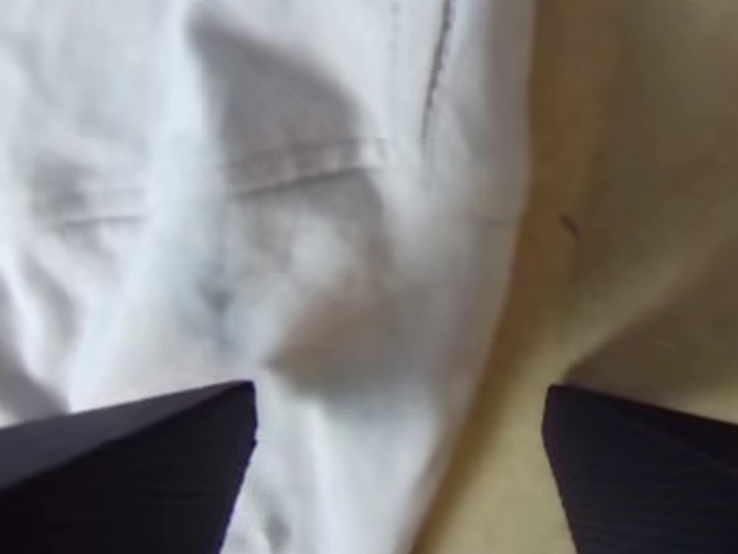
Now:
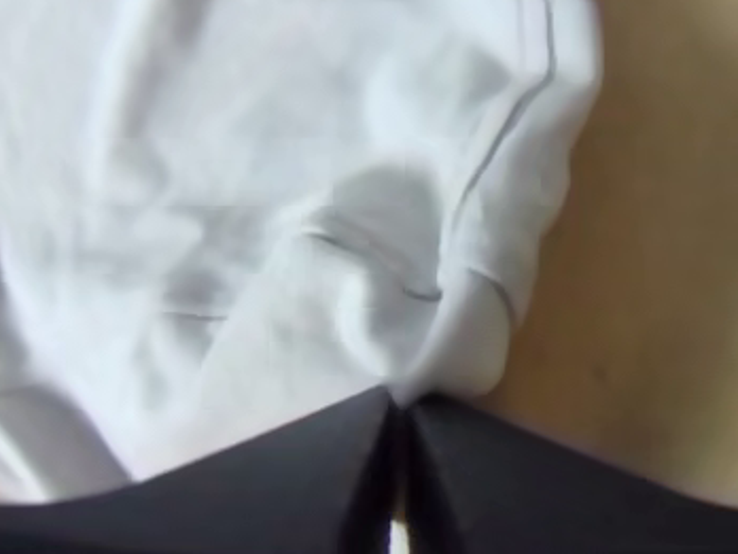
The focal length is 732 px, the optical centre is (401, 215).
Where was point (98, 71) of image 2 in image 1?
out of view
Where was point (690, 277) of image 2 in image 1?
[717, 80]
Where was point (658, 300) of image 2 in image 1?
[667, 116]
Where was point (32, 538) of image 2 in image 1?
on the gripper
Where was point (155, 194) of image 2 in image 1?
out of view
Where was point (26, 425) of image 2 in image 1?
out of view
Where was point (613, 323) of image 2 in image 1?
[598, 152]
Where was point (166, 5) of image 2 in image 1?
out of view
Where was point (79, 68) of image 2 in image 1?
out of view
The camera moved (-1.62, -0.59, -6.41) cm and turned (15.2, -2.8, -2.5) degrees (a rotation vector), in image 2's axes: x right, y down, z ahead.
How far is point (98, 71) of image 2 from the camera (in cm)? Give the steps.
Same point in image 1: out of view, so can't triangulate
Depth ≈ 19.6 cm
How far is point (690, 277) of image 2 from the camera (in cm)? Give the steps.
Same point in image 1: (717, 80)
Lens distortion: too large to triangulate
Depth ≈ 16.5 cm
